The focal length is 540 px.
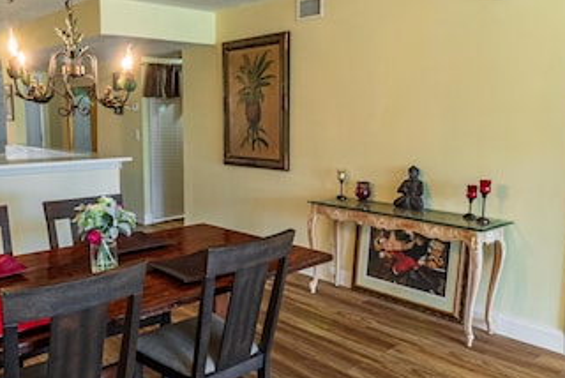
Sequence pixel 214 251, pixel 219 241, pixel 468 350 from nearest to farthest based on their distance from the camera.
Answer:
1. pixel 214 251
2. pixel 219 241
3. pixel 468 350

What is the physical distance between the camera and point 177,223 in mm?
6878

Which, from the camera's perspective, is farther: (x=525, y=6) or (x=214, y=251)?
(x=525, y=6)

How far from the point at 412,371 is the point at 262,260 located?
1.47 metres

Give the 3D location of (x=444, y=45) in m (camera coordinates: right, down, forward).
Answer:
(1.03, -0.93, 3.74)

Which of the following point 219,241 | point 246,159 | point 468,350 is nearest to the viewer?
point 219,241

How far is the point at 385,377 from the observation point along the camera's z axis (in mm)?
2979

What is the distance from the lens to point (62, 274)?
2.22 metres

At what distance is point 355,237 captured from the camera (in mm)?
4338

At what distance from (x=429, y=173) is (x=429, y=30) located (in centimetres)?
95

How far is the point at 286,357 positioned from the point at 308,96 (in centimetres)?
225

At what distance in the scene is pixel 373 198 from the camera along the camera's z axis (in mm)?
4240

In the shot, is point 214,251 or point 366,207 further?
point 366,207

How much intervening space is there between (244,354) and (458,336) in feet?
6.11

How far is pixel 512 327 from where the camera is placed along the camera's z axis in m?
3.58

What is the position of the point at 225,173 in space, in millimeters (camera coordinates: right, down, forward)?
(-587, -144, 5367)

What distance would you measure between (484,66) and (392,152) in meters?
0.85

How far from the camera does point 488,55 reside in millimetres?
3554

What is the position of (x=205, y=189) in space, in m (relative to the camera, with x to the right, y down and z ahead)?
(-0.81, 0.01, 5.60)

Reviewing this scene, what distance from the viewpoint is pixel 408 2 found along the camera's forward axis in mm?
3869

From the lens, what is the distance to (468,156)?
3695 millimetres

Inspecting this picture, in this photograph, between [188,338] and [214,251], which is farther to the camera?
[188,338]

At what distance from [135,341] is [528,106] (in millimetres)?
2750
